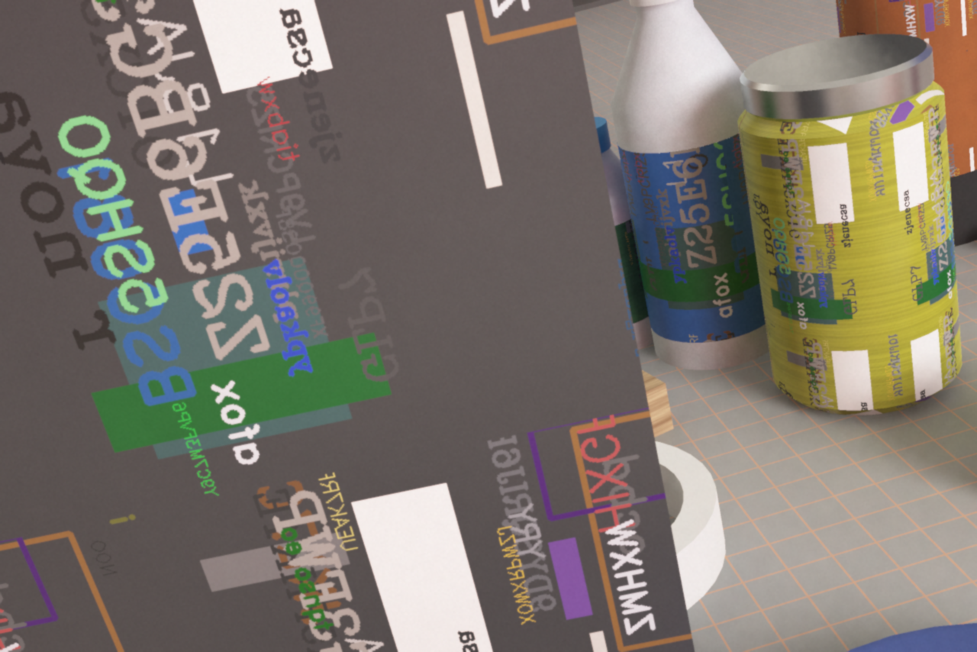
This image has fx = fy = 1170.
The jar at (852, 221) vs the spot at pixel (0, 499): is the first one farther from the camera? Format: JSON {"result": true}
how far past the spot at pixel (28, 571) is the spot at pixel (730, 42), depth-wise
I need it in millimetres. Format: JSON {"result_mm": 912}
How far is the spot at pixel (945, 512) from where the picture was taken in millimetres? Format: JSON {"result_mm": 430}
